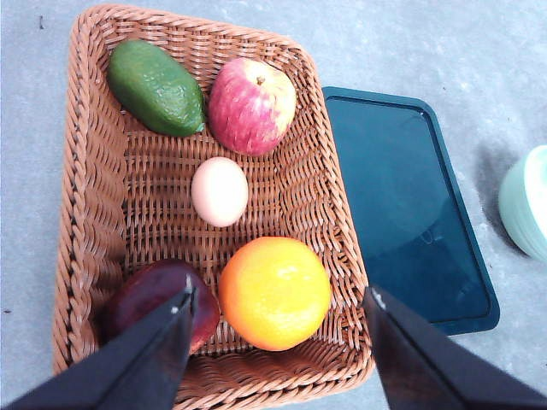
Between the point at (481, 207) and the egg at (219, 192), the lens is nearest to the egg at (219, 192).
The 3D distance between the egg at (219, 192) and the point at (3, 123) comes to 17.8 centimetres.
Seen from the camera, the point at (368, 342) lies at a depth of 26.2 centimetres.
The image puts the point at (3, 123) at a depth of 30.1 centimetres.
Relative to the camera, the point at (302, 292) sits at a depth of 25.4 centimetres.
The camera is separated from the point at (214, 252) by 30.8 centimetres.
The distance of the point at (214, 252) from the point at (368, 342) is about 13.3 centimetres.
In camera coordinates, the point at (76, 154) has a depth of 24.6 centimetres.
